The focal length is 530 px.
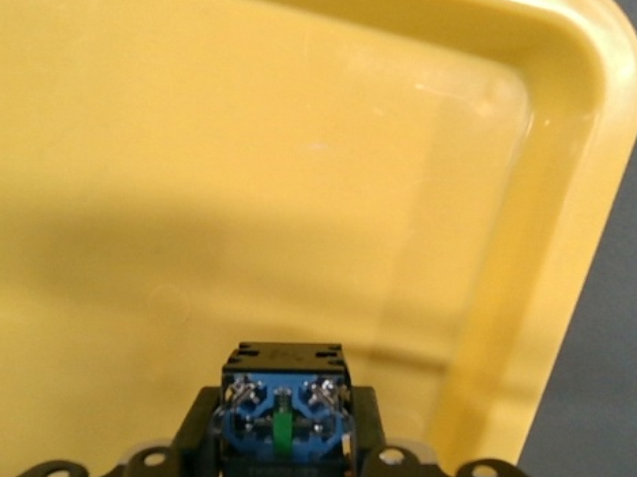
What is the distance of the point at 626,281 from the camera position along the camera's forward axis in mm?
195

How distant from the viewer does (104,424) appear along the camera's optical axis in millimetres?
208

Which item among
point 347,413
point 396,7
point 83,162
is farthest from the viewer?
point 83,162

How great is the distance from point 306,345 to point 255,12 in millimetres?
112

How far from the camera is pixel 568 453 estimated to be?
210 millimetres

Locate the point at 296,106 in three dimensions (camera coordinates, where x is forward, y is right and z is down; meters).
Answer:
(0.183, -0.008, -0.046)

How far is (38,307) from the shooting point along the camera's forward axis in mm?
198

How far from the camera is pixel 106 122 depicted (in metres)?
0.184

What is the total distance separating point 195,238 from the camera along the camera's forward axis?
192 millimetres

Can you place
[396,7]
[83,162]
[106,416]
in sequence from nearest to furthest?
[396,7], [83,162], [106,416]

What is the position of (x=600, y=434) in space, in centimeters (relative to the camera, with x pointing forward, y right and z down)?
(20.8, 11.1, 7.7)

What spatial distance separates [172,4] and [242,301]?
107 mm

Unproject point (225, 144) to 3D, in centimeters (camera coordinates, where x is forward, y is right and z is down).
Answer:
(18.5, -3.3, -3.3)

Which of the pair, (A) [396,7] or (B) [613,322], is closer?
(A) [396,7]

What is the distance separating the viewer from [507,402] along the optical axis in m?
0.175

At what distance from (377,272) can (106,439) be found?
0.128m

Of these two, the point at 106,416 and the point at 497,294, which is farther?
the point at 106,416

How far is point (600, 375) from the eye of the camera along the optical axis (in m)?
0.202

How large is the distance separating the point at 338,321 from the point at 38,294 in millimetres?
114

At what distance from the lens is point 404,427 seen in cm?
20.6

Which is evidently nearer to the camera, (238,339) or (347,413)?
(347,413)

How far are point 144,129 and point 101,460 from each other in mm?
134
